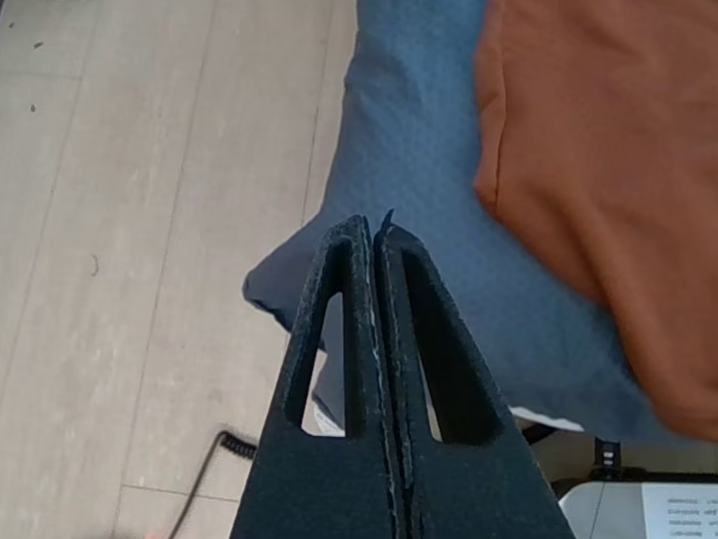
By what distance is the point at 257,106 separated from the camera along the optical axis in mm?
874

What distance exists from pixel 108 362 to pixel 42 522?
210 millimetres

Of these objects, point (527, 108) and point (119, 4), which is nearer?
point (527, 108)

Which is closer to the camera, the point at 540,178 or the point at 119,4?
the point at 540,178

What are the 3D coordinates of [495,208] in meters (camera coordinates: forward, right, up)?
(0.387, 0.078, 0.036)

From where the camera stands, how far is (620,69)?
371mm

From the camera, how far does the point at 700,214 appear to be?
360mm

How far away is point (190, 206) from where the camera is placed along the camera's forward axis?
84.1 cm

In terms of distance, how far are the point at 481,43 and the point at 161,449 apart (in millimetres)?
617

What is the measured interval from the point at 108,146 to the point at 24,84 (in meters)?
0.16

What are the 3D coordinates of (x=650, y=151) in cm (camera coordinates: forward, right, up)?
(36.2, 15.7, 6.4)

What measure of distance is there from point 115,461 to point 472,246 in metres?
0.59

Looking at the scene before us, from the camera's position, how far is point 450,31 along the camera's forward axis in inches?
16.07

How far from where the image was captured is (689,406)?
1.280 feet

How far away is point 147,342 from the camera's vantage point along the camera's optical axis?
80.7 cm

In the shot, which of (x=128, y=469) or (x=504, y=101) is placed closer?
(x=504, y=101)

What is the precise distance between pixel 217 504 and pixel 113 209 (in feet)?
1.31

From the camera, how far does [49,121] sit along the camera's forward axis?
854 mm

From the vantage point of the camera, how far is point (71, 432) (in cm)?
78.7

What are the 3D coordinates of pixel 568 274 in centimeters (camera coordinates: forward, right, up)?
(39.0, 12.1, -0.3)

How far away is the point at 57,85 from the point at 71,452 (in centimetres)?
49.4
